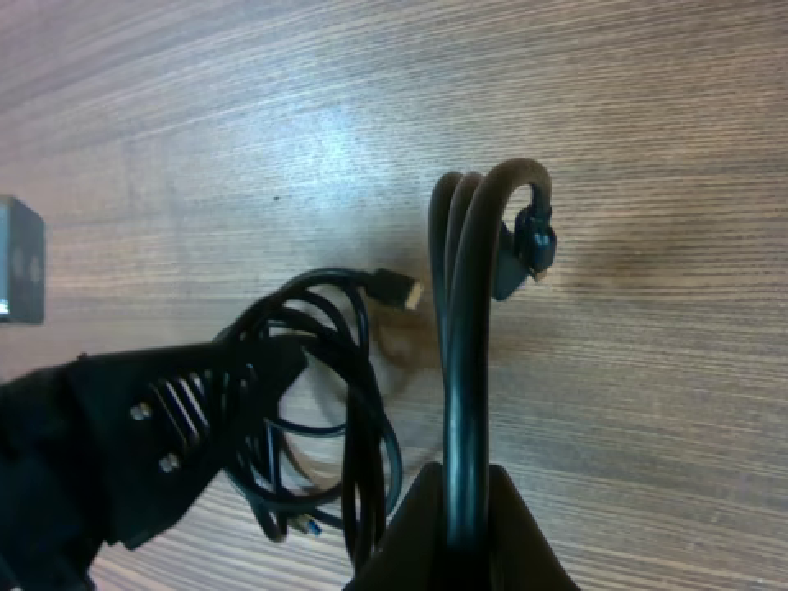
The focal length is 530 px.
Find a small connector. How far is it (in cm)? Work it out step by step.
Position in the image: (394, 288)
Edge pixels: (366, 280), (419, 298)
Apparent size = sqrt((419 - 366)^2 + (298 - 280)^2) = 56 px
Real size ≈ 2.9 cm
Distance = focal length * real size / apparent size = 530 * 2.9 / 56 = 27.4 cm
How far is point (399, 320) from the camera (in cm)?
27.7
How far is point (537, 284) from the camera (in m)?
0.245
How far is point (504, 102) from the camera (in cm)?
24.2
